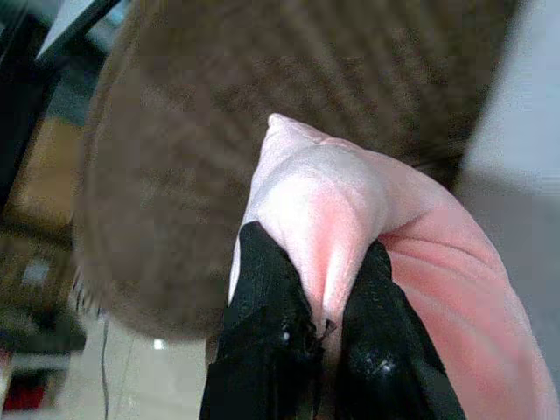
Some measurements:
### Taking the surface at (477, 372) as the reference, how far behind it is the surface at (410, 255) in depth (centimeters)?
2.8

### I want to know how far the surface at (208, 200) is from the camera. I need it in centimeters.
51.2

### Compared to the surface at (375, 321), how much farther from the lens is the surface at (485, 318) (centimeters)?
4.9

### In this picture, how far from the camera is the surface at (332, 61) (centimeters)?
39.5

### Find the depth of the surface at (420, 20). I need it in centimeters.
34.0

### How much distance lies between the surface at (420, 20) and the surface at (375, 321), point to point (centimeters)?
36.4

